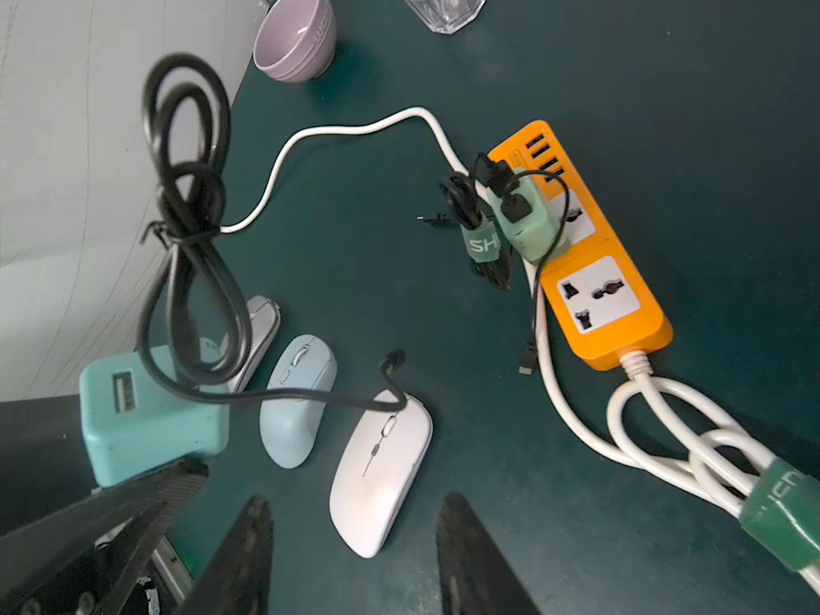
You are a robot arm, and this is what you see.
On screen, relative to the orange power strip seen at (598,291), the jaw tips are lower.
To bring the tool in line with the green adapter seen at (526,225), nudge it right.
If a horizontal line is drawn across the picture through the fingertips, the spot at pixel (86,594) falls below it.
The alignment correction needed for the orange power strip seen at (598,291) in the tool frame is 14.6 cm to the right and 4.1 cm down.
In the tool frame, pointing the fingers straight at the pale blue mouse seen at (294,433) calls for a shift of 4.7 cm to the left and 20.3 cm down.
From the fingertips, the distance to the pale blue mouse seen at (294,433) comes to 30.4 cm.
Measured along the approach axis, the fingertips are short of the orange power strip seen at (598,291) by 16.7 cm.
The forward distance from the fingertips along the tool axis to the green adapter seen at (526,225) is 17.4 cm.
